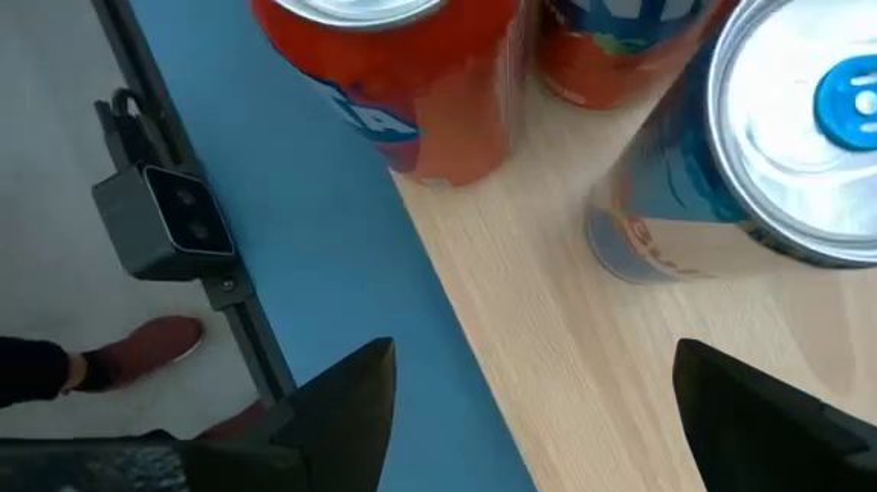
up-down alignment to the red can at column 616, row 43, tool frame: Up 7 centimeters.
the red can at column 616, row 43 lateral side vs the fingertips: Right.
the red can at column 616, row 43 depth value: 15 centimeters.
